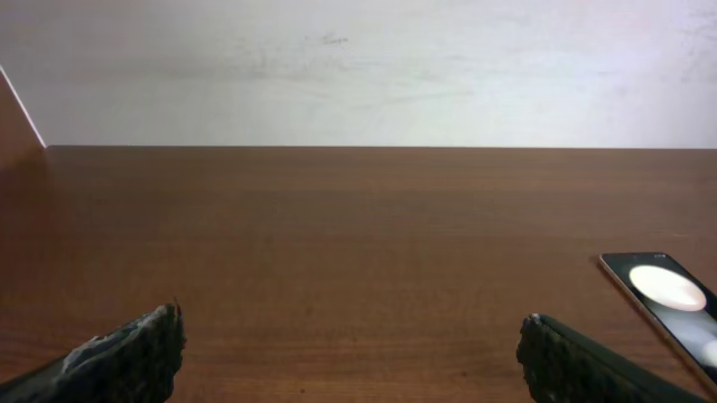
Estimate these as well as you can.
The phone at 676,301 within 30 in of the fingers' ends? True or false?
true
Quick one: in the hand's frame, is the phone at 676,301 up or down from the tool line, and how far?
down: 5.8 in
